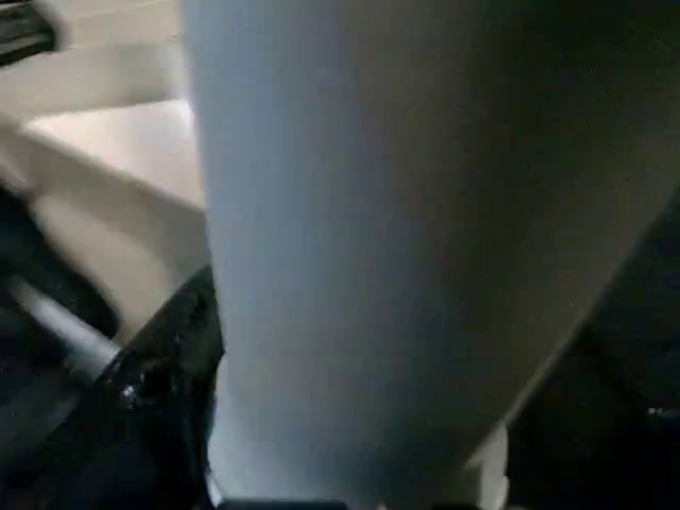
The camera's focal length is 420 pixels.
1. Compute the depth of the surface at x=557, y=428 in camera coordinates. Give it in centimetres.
6.6 cm.
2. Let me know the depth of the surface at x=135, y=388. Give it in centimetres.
6.3 cm.
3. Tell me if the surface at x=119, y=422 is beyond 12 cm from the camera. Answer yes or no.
No.
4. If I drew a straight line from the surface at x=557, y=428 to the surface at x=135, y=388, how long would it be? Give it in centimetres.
6.6 cm.
